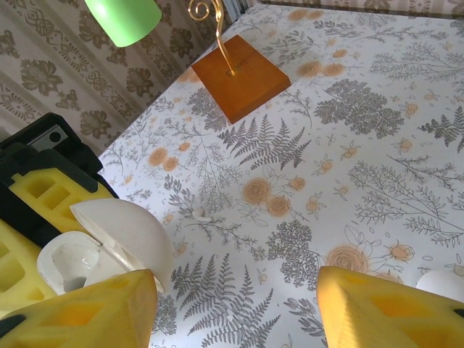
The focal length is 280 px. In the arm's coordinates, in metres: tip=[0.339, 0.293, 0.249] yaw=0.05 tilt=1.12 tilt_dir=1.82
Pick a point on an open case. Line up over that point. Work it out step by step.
Open case: pixel (87, 257)
Going straight down, the gripper lands at: (330, 347)
Offset right in the picture ≈ -0.054 m
Offset up in the picture ≈ 0.011 m
Picture right, in the arm's axes = (cos(yaw), sin(yaw)) = (cos(0.05), sin(0.05)) = (0.999, 0.050)
Picture up, in the arm's axes = (-sin(yaw), cos(yaw)) = (-0.050, 0.999)
Move = offset right × picture right + offset up × picture up = -0.054 × (0.999, 0.050) + 0.011 × (-0.050, 0.999) = (-0.054, 0.008) m
Goal = tip + move = (0.339, 0.293) + (-0.054, 0.008) = (0.285, 0.301) m
Distance to move = √((-0.054)² + 0.008²) = 0.055 m
Lined up before moving (within 0.02 m)? 0.055 ≥ 0.02, so no
